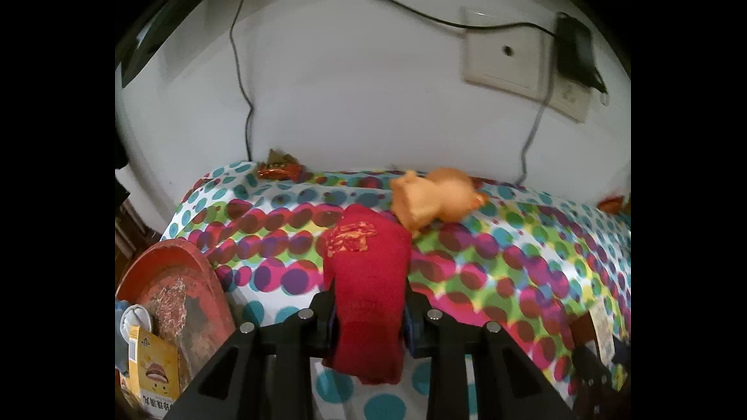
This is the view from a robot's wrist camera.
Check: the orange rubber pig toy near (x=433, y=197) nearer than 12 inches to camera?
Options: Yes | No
Yes
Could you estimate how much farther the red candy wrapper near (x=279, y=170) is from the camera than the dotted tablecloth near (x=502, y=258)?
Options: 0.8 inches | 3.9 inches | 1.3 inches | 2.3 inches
3.9 inches
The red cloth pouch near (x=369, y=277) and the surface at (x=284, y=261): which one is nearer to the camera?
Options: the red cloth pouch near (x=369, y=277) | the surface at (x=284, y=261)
the red cloth pouch near (x=369, y=277)
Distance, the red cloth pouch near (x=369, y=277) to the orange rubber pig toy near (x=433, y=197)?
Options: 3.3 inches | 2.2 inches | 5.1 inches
3.3 inches
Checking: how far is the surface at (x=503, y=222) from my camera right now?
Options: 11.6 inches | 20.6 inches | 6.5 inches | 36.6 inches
6.5 inches
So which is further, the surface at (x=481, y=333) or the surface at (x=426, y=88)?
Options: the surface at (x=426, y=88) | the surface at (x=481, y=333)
the surface at (x=426, y=88)
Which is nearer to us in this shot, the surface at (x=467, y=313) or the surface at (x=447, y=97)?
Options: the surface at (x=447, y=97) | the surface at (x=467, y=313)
the surface at (x=467, y=313)
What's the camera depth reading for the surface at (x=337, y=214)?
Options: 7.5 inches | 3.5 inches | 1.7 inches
7.5 inches
